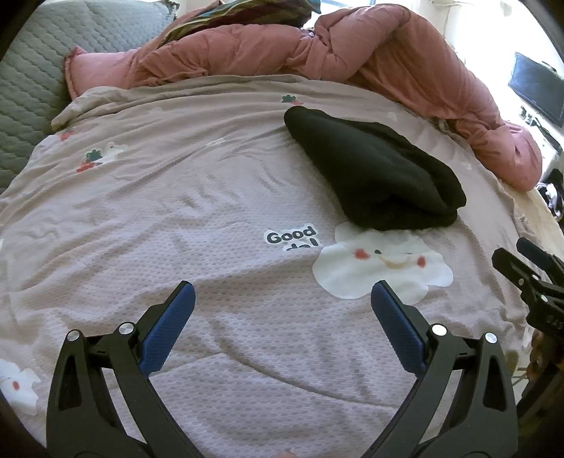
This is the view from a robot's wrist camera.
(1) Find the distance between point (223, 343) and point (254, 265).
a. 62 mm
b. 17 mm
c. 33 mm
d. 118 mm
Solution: a
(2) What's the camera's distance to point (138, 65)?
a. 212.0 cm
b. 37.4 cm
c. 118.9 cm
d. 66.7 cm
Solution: b
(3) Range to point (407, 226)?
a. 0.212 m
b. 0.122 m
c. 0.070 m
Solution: a
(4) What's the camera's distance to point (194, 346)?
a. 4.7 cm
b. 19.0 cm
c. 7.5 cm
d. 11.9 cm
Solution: d
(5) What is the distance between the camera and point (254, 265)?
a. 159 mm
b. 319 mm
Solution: a
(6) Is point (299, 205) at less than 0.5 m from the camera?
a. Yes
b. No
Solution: a
